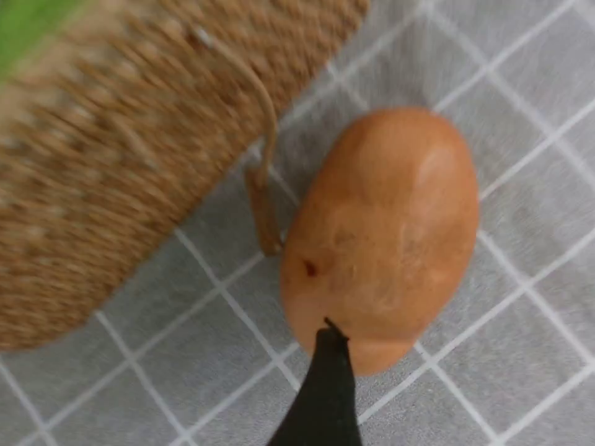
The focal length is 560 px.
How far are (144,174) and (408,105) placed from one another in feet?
0.383

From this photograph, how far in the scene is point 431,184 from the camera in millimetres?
165

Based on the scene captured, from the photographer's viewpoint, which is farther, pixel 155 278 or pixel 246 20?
pixel 155 278

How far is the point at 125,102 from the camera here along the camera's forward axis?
0.133m

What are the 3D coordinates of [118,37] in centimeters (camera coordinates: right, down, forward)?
(-3.7, -3.8, 11.5)

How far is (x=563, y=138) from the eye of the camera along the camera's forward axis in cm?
22.5

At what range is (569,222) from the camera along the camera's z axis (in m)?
0.220

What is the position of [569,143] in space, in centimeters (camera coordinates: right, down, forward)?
(10.8, -3.2, 22.5)

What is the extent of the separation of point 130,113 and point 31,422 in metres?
0.156

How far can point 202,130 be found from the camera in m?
0.175

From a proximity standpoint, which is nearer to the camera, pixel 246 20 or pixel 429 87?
pixel 246 20

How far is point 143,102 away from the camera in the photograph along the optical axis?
0.456 ft

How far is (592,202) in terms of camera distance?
22.1 centimetres

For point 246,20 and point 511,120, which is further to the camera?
point 511,120

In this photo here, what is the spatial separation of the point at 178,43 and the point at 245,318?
12.4 centimetres

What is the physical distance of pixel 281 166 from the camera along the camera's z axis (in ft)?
0.755

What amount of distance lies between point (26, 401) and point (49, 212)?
0.125 metres

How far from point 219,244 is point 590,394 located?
0.503 feet

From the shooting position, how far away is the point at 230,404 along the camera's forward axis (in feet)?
0.729

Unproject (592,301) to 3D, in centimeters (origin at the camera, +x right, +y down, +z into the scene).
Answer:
(11.3, 3.0, 21.6)

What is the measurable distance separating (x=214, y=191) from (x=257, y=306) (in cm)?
5.1
